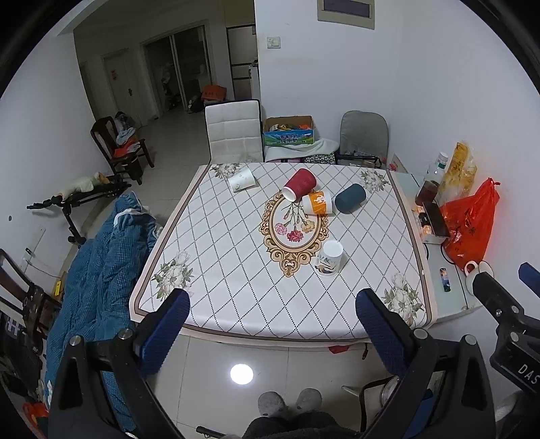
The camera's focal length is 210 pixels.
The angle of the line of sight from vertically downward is 42 degrees.
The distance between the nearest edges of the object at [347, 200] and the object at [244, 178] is 12 inches.
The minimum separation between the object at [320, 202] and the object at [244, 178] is 8 inches.
